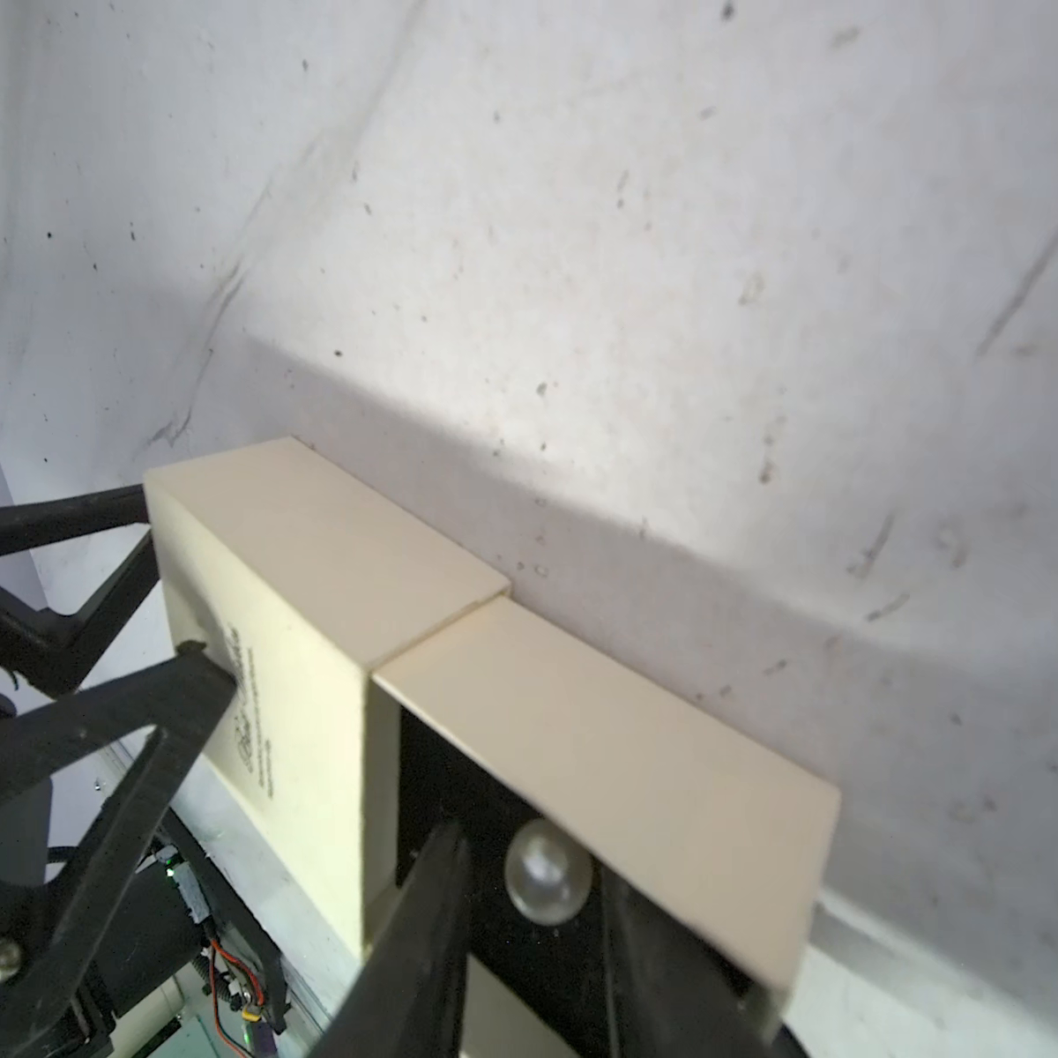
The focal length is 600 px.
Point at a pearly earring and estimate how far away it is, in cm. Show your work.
Position in the image: (547, 883)
Opposite edges: (508, 847), (584, 904)
Span in the image = sqrt((584 - 508)^2 + (904 - 847)^2) = 95 px
Actual span ≈ 1.3 cm
Distance from the camera = focal length * actual span / span in the image = 600 * 1.3 / 95 = 8.2 cm
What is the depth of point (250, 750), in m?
0.139
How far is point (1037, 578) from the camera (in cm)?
6.4
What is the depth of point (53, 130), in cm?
20.2
